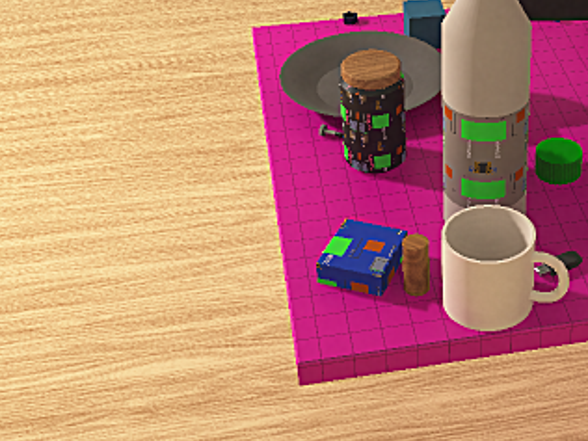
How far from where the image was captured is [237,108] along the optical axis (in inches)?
105.99

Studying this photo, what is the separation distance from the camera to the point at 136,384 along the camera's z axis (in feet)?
6.76

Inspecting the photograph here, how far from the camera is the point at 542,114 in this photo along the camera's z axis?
1.46 meters

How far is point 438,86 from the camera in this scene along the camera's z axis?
1487 mm

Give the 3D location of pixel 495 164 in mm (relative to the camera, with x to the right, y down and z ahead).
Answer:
(200, -55, 1220)

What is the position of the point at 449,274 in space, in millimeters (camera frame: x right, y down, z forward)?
(146, 52, 1162)

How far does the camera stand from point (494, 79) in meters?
1.16

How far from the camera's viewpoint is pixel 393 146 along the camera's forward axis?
136.9cm

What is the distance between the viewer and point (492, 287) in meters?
1.14

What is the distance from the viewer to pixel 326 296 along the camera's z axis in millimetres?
1235
